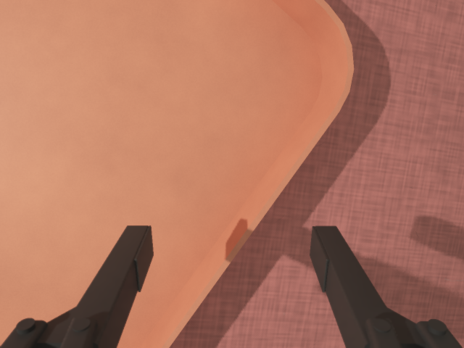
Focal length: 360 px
Determine whether the gripper is lined up with point 146,317 to a tolerance of 5 centimetres. Write 1 for yes and 0 for no.
Answer:
0
Determine whether the gripper is lined up with the tray at 152,141 to a tolerance of 4 centimetres. Write 1 for yes and 0 for no.
Answer:
0
Determine whether the gripper is lined up with point 248,313 to a tolerance of 5 centimetres. Write 1 for yes and 0 for no.
Answer:
0
Determine whether the gripper is lined up with point 183,191 to a tolerance of 2 centimetres. Write 1 for yes and 0 for no.
Answer:
0
How far ahead along the tool axis is the tray at 152,141 from the TCP, in cm?
Answer:
7.1 centimetres
In the approach direction, what's the distance between the fingertips and point 248,313, in cm?
Answer:
5.6 centimetres
